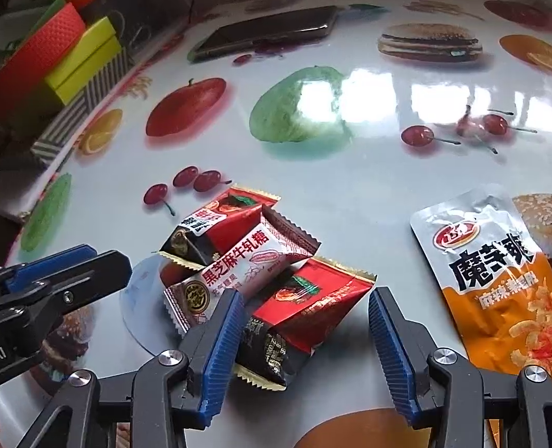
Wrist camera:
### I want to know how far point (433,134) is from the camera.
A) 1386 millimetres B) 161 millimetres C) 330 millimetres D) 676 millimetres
B)

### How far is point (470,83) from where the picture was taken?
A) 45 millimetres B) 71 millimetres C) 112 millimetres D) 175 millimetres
D)

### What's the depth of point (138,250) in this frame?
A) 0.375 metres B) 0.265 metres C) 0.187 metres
C)

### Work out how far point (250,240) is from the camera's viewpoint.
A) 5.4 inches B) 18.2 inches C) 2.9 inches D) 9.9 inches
A)

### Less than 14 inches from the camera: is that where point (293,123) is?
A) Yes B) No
A)

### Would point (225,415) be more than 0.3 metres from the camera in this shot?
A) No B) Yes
A)

